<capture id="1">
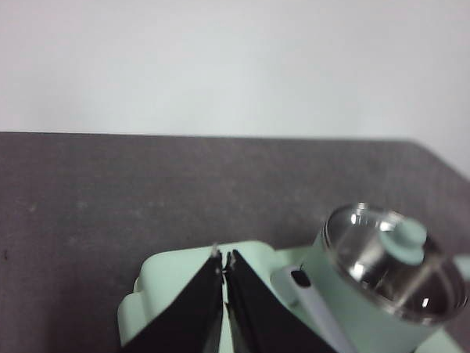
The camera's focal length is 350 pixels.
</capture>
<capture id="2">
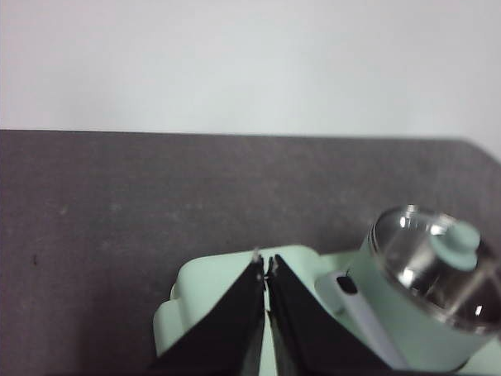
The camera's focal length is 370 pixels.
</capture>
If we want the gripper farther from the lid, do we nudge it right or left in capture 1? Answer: left
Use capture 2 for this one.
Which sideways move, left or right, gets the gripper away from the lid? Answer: left
